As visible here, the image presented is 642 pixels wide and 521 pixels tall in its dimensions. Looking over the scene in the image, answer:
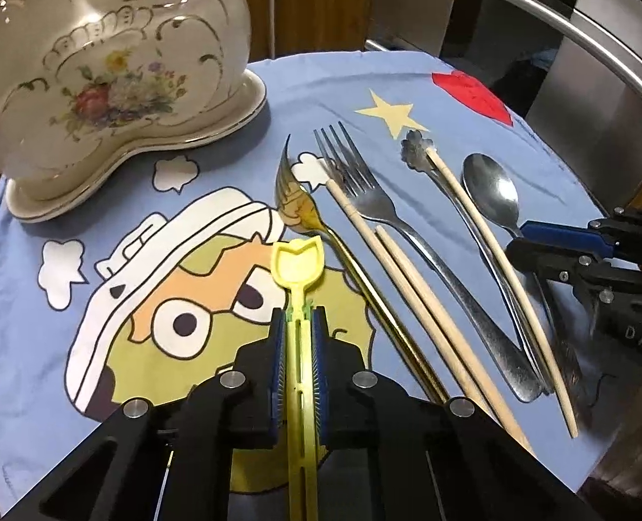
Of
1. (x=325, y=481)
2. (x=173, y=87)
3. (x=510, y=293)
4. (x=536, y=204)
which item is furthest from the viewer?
(x=536, y=204)

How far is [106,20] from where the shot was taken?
0.082 m

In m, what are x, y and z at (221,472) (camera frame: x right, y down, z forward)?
(-0.020, 0.045, 0.053)

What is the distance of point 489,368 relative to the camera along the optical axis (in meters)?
0.126

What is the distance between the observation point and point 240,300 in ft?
0.441

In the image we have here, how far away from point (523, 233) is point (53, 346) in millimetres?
261

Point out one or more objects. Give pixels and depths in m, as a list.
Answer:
- ceramic utensil holder (95, 73): 0.095 m
- gold fork (300, 211): 0.159 m
- yellow plastic fork (298, 293): 0.135 m
- cartoon cloth (44, 324): 0.112 m

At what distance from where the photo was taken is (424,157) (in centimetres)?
18.8

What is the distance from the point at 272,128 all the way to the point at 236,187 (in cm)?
5.4

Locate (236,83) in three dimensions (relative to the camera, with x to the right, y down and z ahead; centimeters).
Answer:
(-4.7, -9.9, 15.3)

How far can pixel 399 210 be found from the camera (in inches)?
6.56

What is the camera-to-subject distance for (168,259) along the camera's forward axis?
141 millimetres

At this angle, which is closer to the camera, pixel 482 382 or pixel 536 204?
pixel 482 382

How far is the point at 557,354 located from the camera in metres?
0.129

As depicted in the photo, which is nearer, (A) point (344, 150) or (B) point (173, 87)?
(B) point (173, 87)

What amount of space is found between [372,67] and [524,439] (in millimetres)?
292

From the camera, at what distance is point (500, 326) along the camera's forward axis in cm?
13.7

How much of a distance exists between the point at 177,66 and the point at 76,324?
13.2cm
